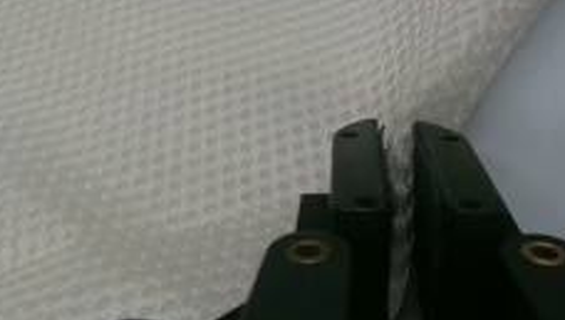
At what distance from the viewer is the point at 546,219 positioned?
0.114 m

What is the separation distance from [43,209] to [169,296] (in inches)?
1.81

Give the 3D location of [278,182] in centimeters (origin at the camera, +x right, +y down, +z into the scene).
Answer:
(0.0, 0.5, 11.9)

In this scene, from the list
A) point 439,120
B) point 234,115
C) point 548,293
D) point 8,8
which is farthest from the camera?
point 8,8

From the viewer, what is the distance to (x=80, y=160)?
0.143 metres

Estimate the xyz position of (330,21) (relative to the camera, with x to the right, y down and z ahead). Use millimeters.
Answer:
(14, -40, 153)

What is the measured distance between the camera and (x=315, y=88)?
135mm

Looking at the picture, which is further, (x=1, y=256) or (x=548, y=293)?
(x=1, y=256)

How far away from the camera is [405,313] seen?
0.307 ft

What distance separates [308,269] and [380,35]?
0.089 meters

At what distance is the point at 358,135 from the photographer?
0.105m

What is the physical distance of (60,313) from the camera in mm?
109

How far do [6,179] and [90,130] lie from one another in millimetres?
23

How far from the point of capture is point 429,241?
82 mm

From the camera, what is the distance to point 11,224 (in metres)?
0.133

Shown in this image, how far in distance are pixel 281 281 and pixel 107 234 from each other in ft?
0.221

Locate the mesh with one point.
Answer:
(135, 100)

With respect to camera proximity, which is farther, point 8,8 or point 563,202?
point 8,8
